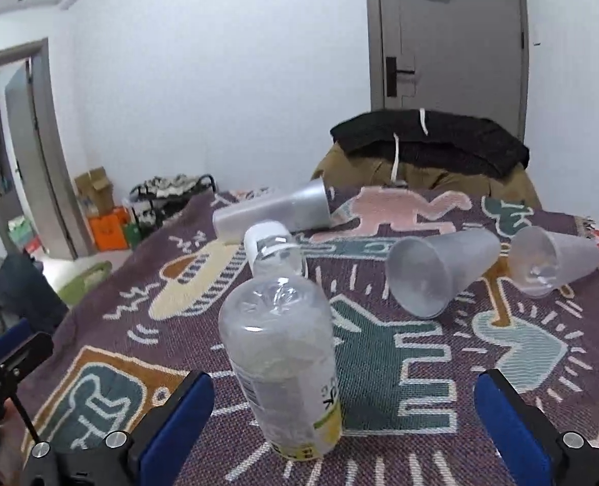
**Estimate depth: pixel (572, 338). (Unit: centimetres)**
23.5 centimetres

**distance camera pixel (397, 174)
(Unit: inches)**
28.1 inches

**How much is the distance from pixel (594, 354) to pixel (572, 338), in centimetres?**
3.5 centimetres

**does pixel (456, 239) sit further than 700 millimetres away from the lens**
No

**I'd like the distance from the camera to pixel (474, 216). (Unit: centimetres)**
48.8 centimetres

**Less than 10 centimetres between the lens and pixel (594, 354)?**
No

